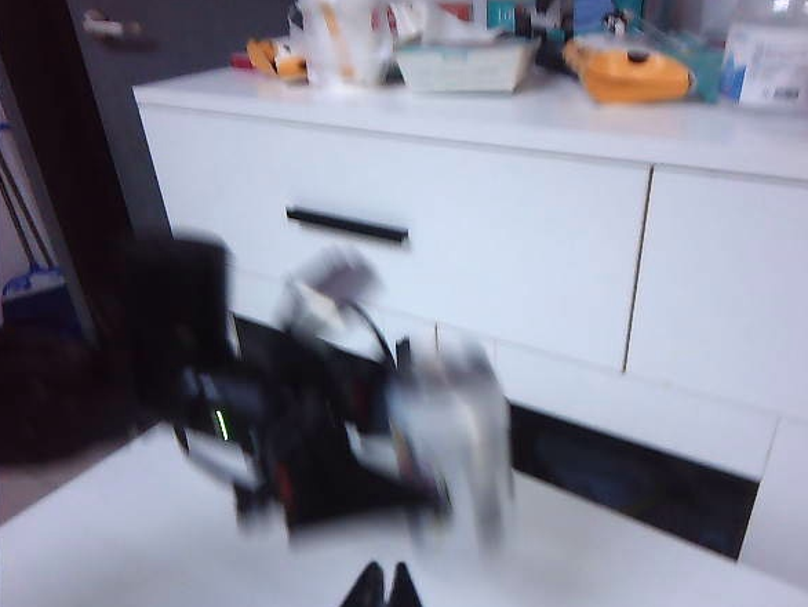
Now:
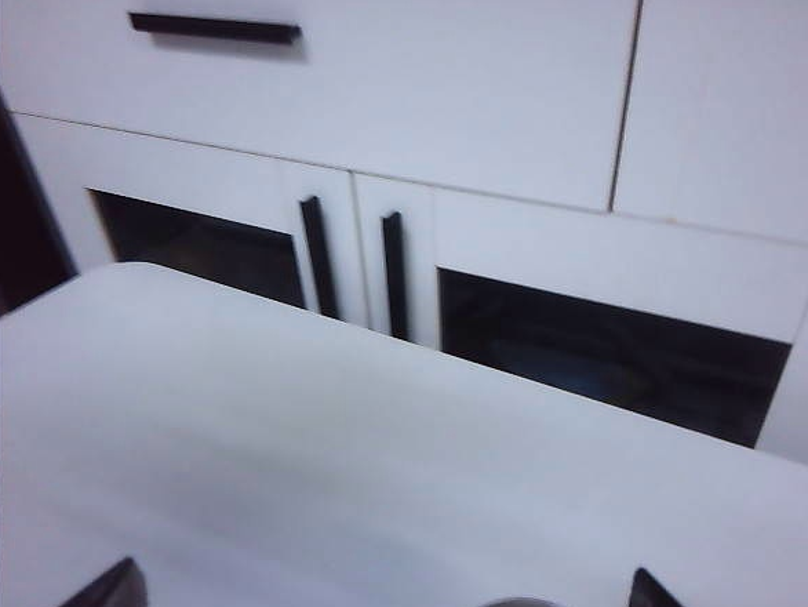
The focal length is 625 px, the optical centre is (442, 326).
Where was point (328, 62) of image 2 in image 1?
[426, 255]
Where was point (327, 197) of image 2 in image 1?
[416, 340]
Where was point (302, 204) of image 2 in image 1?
[397, 344]
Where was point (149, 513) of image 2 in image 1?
[289, 574]
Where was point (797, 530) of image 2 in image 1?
out of view
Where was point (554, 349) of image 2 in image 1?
[584, 466]
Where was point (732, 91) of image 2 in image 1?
[705, 307]
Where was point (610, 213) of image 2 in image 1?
[623, 373]
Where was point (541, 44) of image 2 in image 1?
[574, 263]
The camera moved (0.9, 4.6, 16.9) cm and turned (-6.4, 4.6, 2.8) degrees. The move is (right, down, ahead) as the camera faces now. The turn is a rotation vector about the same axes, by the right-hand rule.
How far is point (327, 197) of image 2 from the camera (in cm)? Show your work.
Match in image 1: (416, 340)
Lens distortion: small
Without the rotation = (416, 340) rotated by (6.4, -4.6, -2.8) degrees = (364, 272)
Disparity in y = 272 - 197 = 75 px
Pixels from centre = 272 - 326 = -54 px
Depth = (focal length * move down - pixels from centre * move ahead) / disparity = (625 * 4.6 - (-54) * 16.9) / 75 = (2875 - (-912.6)) / 75 = 3787.6 / 75 = 50.5 cm
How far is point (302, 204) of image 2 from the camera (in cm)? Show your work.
Match in image 1: (397, 344)
Lens distortion: small
Without the rotation = (397, 344) rotated by (6.4, -4.6, -2.8) degrees = (345, 277)
Disparity in y = 277 - 204 = 73 px
Pixels from centre = 277 - 326 = -49 px
Depth = (focal length * move down - pixels from centre * move ahead) / disparity = (625 * 4.6 - (-49) * 16.9) / 73 = (2875 - (-828.1)) / 73 = 3703.1 / 73 = 50.7 cm
